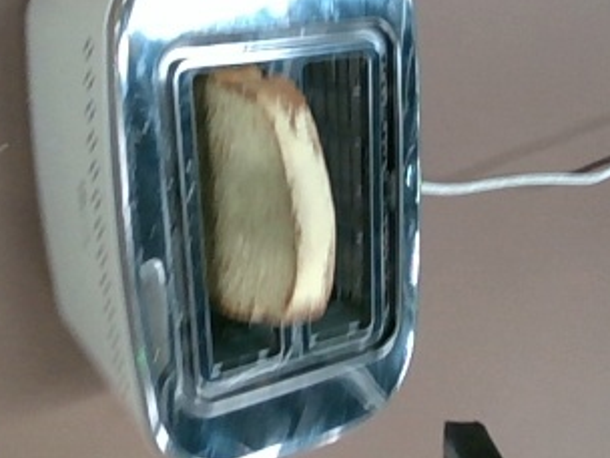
[request] what is distance of the bread to the camera
Use mm. Roughly is fine. Digits only.
[reply] 307
[request] Work out how long the bread is. Use mm. Roughly is fine. Digits only.
[reply] 103
[request] What depth would a depth sensor at the camera report for the toaster? Use mm. Roughly is fine. Digits only.
[reply] 300
